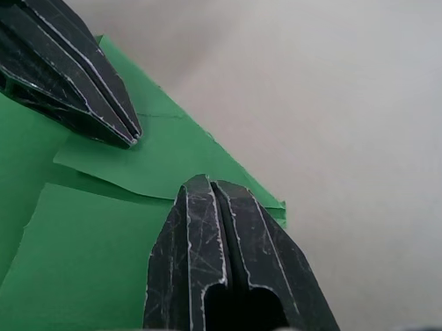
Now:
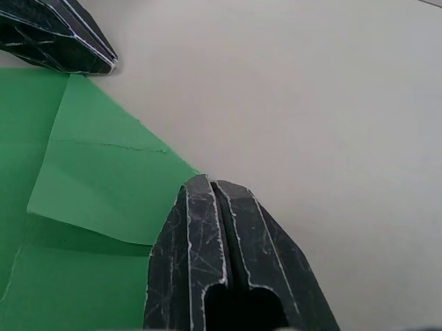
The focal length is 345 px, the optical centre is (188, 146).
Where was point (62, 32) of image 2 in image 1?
moved
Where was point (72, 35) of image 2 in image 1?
moved
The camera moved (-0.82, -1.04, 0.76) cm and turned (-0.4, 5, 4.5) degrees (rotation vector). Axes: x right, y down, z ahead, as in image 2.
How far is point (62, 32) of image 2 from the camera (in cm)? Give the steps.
Match in image 1: it moved, so can't triangulate
Estimated depth ≈ 11.6 cm
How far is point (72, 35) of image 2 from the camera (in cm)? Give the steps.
Match in image 1: it moved, so can't triangulate
Estimated depth ≈ 11.6 cm
